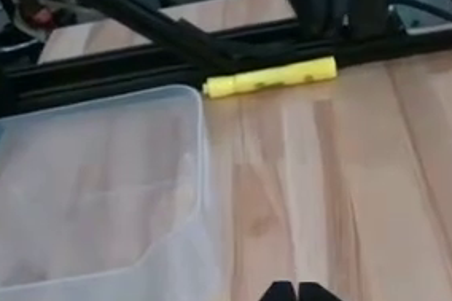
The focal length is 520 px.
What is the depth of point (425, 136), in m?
0.398
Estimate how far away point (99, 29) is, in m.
0.617
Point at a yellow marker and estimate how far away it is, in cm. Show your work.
Position in the image: (317, 70)
Edges: (203, 89), (335, 66)
Size in the image = √((335 − 203)² + (89 − 66)²) = 134 px
Real size ≈ 12.0 cm
Distance = focal length × real size / size in the image = 520 × 12.0 / 134 = 46.6 cm
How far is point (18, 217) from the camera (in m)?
0.417
